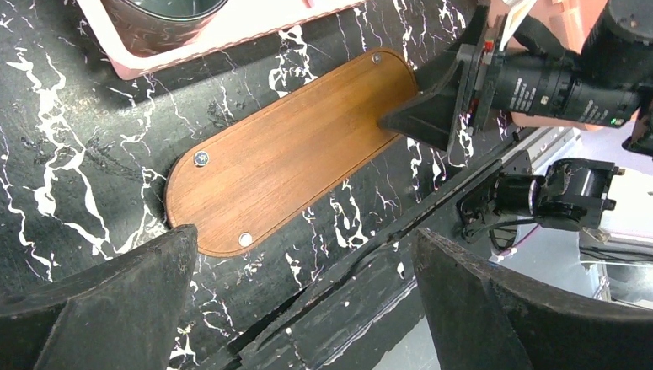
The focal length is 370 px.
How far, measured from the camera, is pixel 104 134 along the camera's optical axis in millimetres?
269

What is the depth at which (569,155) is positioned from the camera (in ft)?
2.35

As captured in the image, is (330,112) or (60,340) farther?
(330,112)

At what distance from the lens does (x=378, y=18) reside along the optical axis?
0.43 meters

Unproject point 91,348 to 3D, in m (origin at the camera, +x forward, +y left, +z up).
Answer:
(0.074, 0.050, -0.035)

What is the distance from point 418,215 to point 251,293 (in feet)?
0.80

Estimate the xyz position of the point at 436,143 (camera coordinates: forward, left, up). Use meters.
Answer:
(0.359, -0.106, 0.040)

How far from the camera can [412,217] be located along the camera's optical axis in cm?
47.7

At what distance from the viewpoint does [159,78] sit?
0.29 metres

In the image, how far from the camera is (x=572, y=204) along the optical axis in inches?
18.00

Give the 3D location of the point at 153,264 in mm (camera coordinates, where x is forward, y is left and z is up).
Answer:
(104, 51, -23)

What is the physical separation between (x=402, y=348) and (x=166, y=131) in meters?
0.39

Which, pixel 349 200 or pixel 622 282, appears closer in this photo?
pixel 349 200

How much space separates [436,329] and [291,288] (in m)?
0.27

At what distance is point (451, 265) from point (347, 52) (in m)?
0.34

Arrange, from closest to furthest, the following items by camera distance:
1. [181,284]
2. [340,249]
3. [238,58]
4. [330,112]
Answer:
1. [181,284]
2. [238,58]
3. [330,112]
4. [340,249]

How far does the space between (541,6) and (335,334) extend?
18.74 inches

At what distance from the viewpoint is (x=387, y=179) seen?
44.5 centimetres

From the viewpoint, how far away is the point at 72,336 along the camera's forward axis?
0.07 meters

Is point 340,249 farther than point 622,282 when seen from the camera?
No

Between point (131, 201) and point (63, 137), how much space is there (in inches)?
2.57

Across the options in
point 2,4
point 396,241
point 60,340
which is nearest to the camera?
point 60,340

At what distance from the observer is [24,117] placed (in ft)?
0.79
